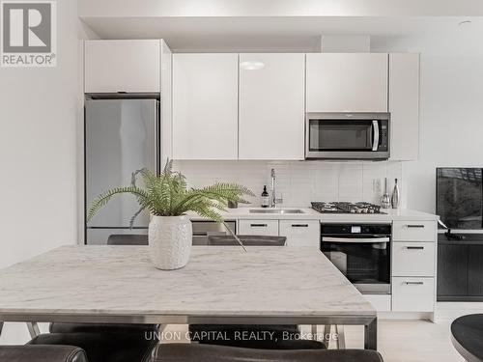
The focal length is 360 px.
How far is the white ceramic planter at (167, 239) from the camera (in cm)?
141.9
